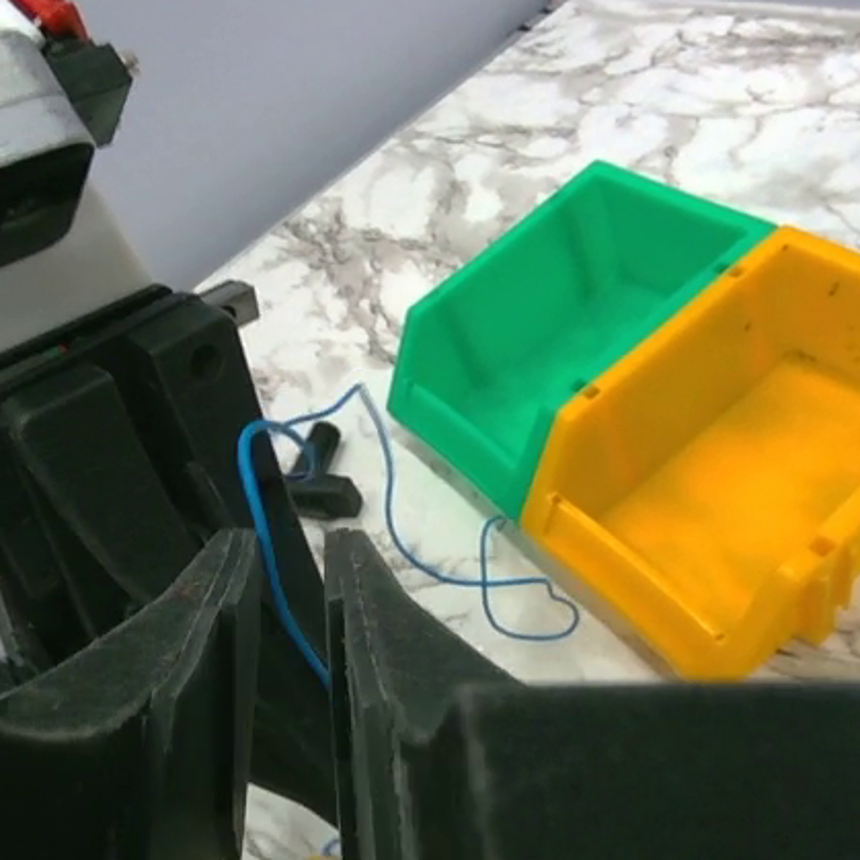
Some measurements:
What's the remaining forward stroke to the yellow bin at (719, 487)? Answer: about 15.0 cm
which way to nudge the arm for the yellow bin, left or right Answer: right
